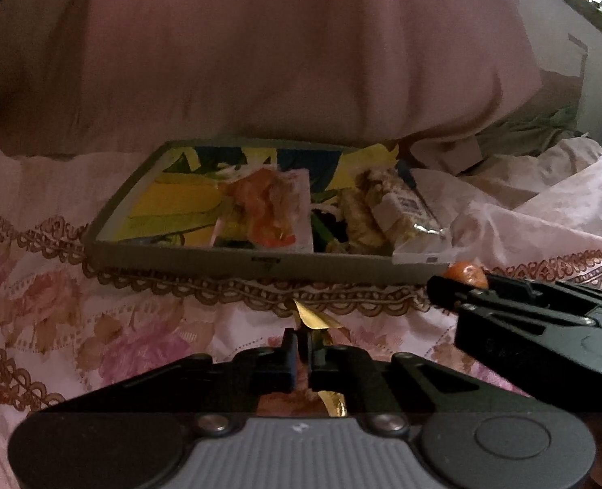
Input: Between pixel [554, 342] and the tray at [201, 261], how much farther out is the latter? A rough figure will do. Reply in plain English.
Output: The range offset of the tray at [201, 261] beyond pixel [554, 342] is 17 centimetres.
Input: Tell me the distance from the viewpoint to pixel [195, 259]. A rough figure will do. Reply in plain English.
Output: The range from the camera to pixel [195, 259] is 24 centimetres.
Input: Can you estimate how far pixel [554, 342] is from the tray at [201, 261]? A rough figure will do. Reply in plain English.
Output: distance from the tray at [201, 261] to pixel [554, 342] is roughly 24 centimetres
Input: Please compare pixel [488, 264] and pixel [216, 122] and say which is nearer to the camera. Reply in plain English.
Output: In this photo, of pixel [488, 264] and pixel [216, 122], the one closer to the camera is pixel [488, 264].
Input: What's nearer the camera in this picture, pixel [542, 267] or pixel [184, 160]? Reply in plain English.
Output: Comparing pixel [542, 267] with pixel [184, 160], the nearer to the camera is pixel [542, 267].
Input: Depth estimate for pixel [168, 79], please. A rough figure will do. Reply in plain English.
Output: Pixel [168, 79] lies at roughly 47 centimetres from the camera.
